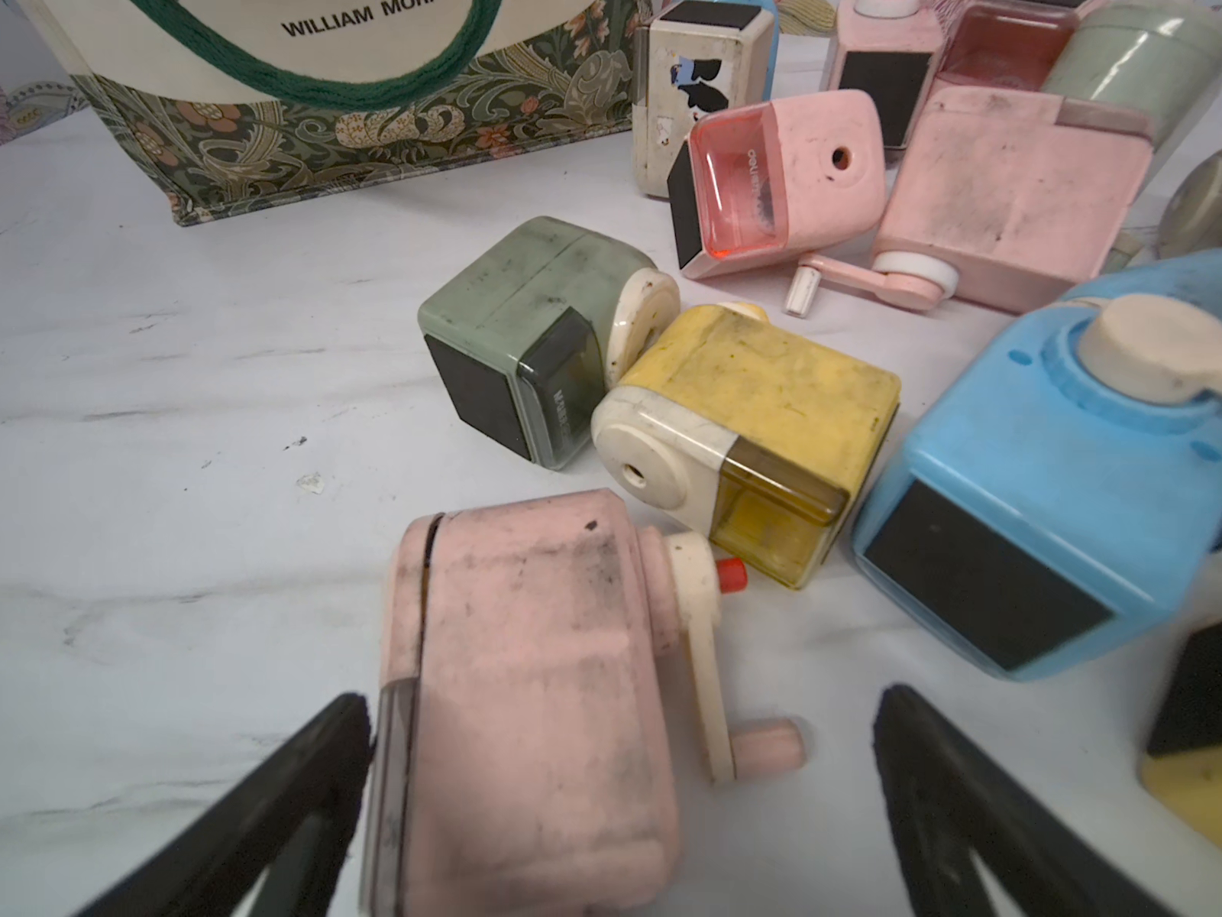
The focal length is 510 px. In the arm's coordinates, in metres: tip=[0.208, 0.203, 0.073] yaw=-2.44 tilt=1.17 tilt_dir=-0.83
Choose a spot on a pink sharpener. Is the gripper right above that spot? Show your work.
Pink sharpener: pixel (525, 682)
Going straight down, the gripper lands at: (619, 738)
Gap right in the picture ≈ -0.019 m
Gap up in the picture ≈ 0.010 m
Picture right, in the arm's axes = (cos(yaw), sin(yaw)) = (cos(-2.44), sin(-2.44)) = (-0.764, -0.645)
Picture up, in the arm's axes = (-sin(yaw), cos(yaw)) = (0.645, -0.764)
Move = gap right × picture right + gap up × picture up = -0.019 × (-0.764, -0.645) + 0.010 × (0.645, -0.764) = (0.021, 0.005) m
Goal = tip + move = (0.208, 0.203) + (0.021, 0.005) = (0.229, 0.208) m
Distance to move = √(0.021² + 0.005²) = 0.022 m
Lined up (within 0.02 m)? 0.022 ≥ 0.02, so no
